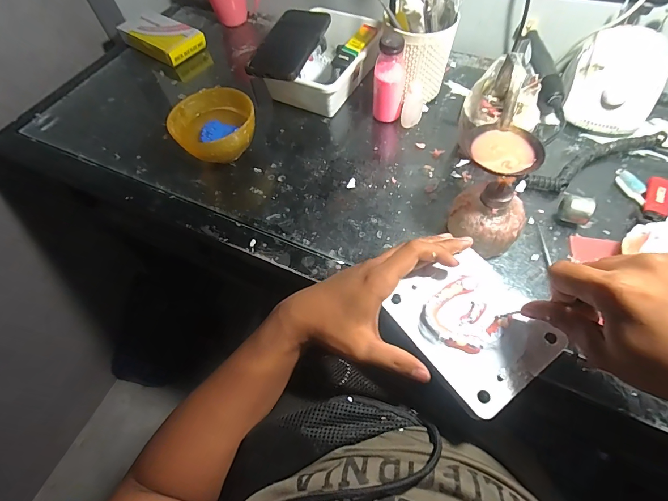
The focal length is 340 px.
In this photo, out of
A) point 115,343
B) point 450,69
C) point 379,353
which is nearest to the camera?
point 379,353

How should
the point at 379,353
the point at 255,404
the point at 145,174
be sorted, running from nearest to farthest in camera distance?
the point at 379,353 < the point at 255,404 < the point at 145,174

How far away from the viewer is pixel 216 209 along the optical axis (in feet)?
1.46

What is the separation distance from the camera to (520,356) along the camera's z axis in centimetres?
30.1

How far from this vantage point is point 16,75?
0.57 meters

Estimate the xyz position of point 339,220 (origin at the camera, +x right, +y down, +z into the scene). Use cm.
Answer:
(0.6, -3.7, 42.4)

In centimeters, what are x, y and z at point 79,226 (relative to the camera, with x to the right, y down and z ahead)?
(-56.7, -5.4, 76.4)

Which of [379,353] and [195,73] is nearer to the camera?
[379,353]

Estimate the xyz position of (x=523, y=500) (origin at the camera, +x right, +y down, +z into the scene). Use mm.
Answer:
(159, 210, 287)

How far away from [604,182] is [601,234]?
0.278ft

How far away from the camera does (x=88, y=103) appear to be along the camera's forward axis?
0.56 m

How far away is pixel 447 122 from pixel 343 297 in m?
0.33

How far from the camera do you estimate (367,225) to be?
41.9cm

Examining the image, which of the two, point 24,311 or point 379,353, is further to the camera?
point 24,311

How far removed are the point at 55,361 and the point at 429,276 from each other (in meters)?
1.03

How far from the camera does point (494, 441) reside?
36.4 centimetres

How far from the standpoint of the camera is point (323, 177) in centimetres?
46.1

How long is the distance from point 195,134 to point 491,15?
491mm

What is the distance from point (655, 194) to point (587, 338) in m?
0.27

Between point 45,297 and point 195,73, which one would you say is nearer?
point 195,73

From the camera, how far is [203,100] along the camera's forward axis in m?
0.47

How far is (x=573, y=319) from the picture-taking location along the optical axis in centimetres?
25.6

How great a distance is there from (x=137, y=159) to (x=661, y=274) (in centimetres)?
57.7
